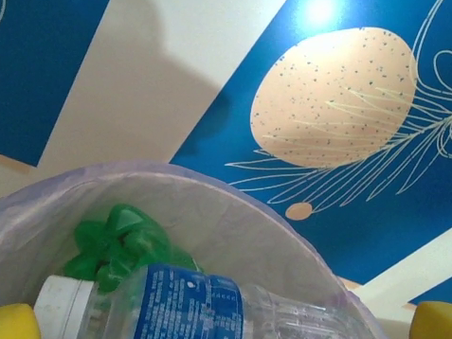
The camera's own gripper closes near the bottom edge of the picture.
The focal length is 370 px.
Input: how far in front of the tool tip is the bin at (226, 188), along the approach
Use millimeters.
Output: 176 mm
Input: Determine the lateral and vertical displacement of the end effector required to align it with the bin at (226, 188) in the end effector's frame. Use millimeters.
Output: 4 mm to the right, 50 mm down
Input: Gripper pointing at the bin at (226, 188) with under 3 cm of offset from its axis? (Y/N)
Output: N
